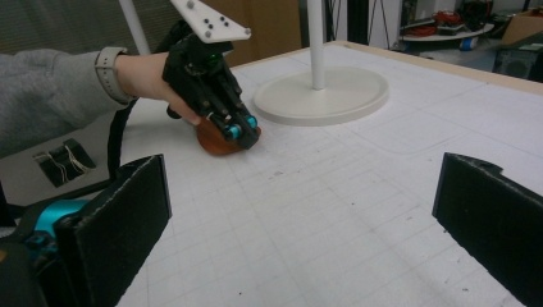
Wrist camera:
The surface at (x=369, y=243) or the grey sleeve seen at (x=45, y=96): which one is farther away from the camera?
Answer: The grey sleeve seen at (x=45, y=96)
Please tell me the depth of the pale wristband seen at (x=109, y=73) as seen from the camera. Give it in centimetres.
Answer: 33.1 cm
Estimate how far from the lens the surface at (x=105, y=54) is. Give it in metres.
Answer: 0.334 m
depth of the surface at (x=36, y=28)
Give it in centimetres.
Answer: 224.1 cm
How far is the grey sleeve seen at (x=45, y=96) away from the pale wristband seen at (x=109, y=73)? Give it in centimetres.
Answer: 8.3 cm
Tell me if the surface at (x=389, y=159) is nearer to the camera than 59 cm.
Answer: Yes
